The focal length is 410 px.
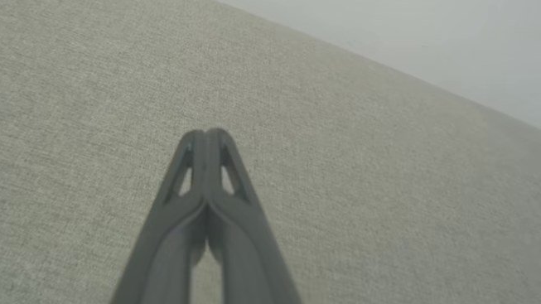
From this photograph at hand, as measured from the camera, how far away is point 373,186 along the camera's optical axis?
0.29 metres

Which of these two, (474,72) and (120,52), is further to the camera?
(474,72)

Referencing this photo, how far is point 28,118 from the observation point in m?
0.20

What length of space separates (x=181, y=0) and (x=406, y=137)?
0.816 feet

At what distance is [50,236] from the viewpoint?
0.564 feet

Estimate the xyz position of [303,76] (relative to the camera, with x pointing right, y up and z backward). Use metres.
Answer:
(0.029, 0.068, -0.361)

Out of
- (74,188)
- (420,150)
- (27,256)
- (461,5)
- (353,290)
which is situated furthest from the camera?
(461,5)

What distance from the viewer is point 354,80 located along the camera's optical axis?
1.313 ft

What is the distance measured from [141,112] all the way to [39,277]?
0.375 ft

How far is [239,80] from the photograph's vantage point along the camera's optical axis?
0.31 m

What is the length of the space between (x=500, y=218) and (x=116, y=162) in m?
0.28

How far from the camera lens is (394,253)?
0.25 m

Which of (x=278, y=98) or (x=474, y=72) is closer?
(x=278, y=98)

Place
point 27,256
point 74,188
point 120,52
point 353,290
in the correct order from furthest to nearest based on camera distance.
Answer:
1. point 120,52
2. point 353,290
3. point 74,188
4. point 27,256

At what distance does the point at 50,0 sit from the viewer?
0.29 metres

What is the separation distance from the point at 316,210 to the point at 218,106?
9.6 centimetres

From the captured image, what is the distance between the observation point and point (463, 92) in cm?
74.5

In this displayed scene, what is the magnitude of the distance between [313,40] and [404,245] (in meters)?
0.27

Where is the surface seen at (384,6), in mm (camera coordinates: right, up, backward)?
(178, 229, -634)

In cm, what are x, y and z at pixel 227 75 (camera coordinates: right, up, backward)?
(-3.4, 6.0, -31.0)

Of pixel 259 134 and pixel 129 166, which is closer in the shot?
pixel 129 166

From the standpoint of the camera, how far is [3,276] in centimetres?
15.4
